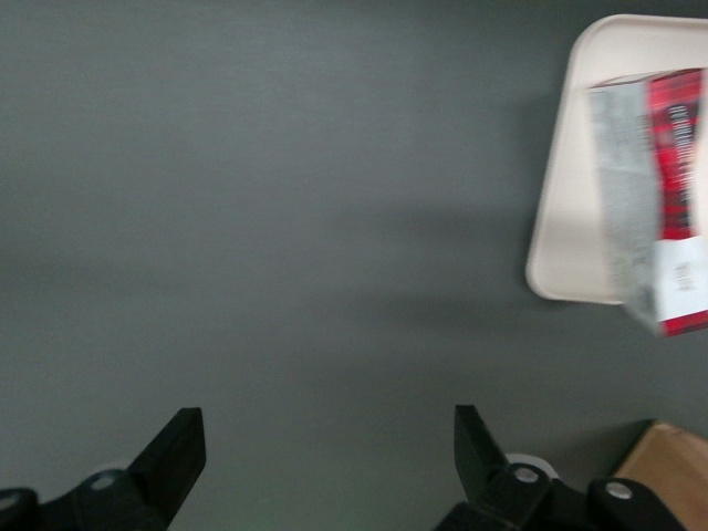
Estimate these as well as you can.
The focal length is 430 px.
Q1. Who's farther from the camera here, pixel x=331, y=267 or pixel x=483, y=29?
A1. Pixel x=331, y=267.

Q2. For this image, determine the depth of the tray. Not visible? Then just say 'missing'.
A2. Around 41.4 cm.

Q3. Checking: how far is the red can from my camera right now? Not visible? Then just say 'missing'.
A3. missing

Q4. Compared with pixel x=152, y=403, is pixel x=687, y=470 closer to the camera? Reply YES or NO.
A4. YES.

